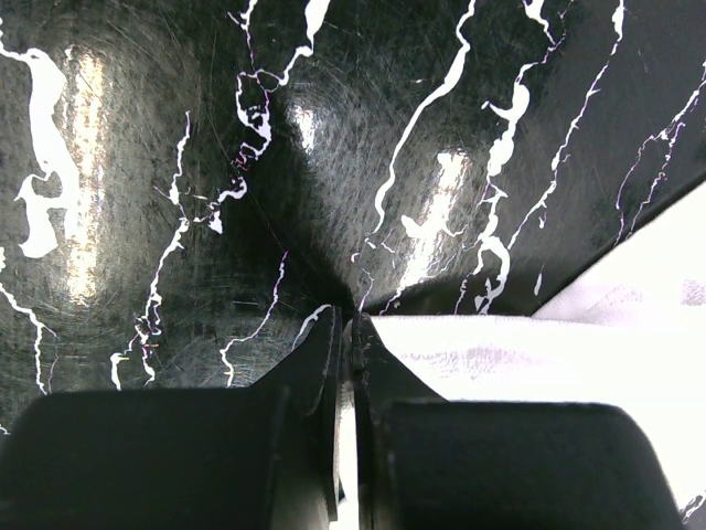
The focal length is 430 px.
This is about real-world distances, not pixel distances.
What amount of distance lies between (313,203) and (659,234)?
14.7 centimetres

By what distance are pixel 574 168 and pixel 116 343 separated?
0.165 metres

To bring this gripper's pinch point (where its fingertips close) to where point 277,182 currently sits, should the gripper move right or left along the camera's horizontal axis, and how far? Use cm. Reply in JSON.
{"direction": "left", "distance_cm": 2.0}

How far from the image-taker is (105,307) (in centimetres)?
12.7

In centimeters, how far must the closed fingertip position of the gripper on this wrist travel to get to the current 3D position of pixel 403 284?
2.4

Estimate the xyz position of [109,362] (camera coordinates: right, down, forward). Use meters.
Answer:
(-0.078, 0.030, 0.136)

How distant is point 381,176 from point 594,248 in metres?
0.100

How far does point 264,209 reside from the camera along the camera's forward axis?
12.7 cm

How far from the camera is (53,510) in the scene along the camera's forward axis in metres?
0.029

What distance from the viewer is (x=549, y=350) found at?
16.8 cm

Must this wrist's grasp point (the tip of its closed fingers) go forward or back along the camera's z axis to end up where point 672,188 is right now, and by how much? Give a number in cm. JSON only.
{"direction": "forward", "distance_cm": 2.1}

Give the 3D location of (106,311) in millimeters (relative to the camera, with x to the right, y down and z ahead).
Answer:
(-74, 13, 128)

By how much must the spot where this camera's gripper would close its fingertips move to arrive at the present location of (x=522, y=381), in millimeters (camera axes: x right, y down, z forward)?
(68, 25, 19)

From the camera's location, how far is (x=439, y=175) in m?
0.138

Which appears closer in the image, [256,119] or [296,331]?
[256,119]

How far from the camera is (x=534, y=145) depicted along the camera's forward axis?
0.469 feet

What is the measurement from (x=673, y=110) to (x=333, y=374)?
15.5 centimetres

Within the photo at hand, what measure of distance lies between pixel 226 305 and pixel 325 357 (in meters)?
0.052

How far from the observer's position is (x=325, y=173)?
127 millimetres

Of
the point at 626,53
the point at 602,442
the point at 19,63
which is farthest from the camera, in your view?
the point at 626,53

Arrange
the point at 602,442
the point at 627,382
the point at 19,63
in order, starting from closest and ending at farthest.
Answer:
1. the point at 602,442
2. the point at 19,63
3. the point at 627,382

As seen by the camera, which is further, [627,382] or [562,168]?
[627,382]

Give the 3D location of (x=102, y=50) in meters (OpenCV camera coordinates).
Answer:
(-0.059, -0.051, 0.099)

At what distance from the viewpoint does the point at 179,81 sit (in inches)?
4.18

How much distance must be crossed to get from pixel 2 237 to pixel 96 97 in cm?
4.5

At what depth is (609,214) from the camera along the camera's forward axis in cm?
16.7
